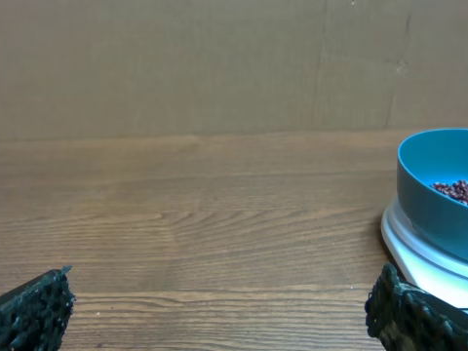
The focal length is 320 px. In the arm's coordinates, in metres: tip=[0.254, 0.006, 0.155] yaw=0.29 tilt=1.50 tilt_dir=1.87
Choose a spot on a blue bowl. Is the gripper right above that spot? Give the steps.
Blue bowl: pixel (445, 155)
Spot straight below the gripper: below the image
Gap right in the image ≈ 0.241 m
Gap up in the image ≈ 0.251 m
Image right, in the arm's axes = (cos(yaw), sin(yaw)) = (cos(0.29), sin(0.29)) = (0.958, 0.286)
Image up, in the arm's axes = (-sin(yaw), cos(yaw)) = (-0.286, 0.958)
Move = gap right * image right + gap up * image up = 0.241 * (0.958, 0.286) + 0.251 * (-0.286, 0.958) = (0.159, 0.309) m
Goal = tip + move = (0.254, 0.006) + (0.159, 0.309) = (0.413, 0.315) m
Distance to move = sqrt(0.159^2 + 0.309^2) = 0.348 m
Lined up (within 0.02 m)? 0.348 >= 0.02, so no
